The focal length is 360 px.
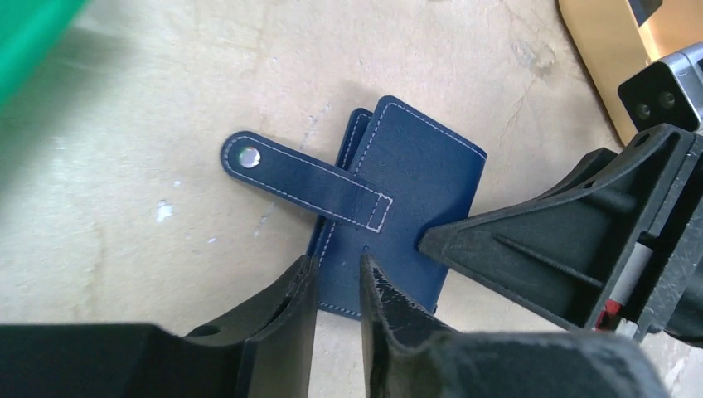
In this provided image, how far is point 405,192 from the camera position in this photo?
17.8 cm

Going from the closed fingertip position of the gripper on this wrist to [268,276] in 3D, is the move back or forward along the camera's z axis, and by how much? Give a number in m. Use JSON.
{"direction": "forward", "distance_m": 0.020}

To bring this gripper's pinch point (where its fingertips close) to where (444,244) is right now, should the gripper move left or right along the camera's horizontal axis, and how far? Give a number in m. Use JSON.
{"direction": "right", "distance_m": 0.050}

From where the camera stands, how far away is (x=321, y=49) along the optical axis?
17.7 centimetres

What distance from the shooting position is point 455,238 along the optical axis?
17.2 centimetres

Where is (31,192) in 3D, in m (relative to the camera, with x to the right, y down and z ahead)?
(-0.118, -0.004, 0.128)

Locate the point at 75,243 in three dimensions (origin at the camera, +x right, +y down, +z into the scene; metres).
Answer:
(-0.108, 0.016, 0.134)

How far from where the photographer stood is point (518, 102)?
0.24 m

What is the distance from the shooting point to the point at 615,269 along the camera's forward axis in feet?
0.49

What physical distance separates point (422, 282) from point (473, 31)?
0.16 m

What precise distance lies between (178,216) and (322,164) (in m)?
0.07

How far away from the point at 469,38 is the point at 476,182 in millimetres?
96

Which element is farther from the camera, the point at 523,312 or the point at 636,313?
the point at 523,312

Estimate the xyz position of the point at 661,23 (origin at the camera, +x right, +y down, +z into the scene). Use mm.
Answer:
(255, -149, 295)

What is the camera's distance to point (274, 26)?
166 mm

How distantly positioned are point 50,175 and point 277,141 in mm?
87

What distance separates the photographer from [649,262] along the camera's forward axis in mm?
154

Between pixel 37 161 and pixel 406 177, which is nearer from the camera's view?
pixel 37 161

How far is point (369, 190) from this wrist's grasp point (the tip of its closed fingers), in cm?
3.9

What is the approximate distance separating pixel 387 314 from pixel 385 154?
102 mm

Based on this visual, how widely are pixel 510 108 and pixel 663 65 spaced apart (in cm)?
8.0

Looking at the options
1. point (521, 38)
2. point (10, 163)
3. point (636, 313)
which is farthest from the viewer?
point (521, 38)

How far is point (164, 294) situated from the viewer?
14.9cm

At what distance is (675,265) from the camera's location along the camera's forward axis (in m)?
0.14

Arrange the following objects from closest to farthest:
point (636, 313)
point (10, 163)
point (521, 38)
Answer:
point (10, 163) < point (636, 313) < point (521, 38)

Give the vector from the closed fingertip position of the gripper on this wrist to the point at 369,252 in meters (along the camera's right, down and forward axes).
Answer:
(0.014, -0.001, 0.027)
